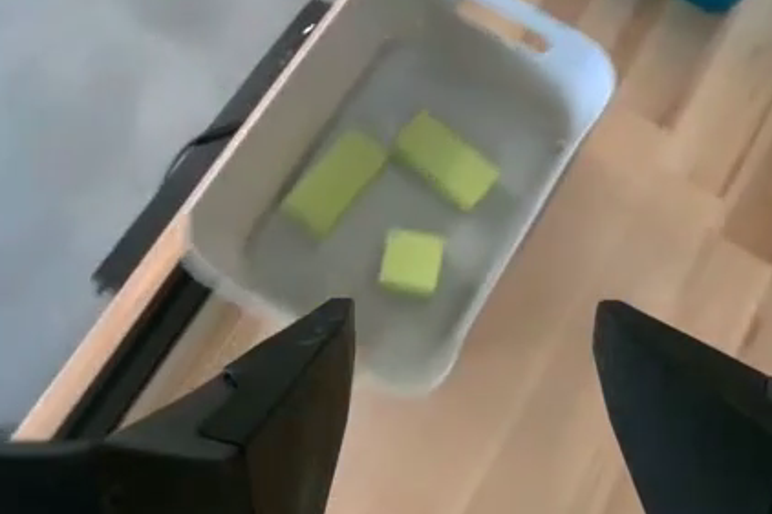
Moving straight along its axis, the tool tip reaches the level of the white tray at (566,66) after 22.6 cm.
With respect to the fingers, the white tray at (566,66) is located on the right.
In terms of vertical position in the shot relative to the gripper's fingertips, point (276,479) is further down.
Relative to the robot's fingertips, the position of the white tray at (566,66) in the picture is higher.
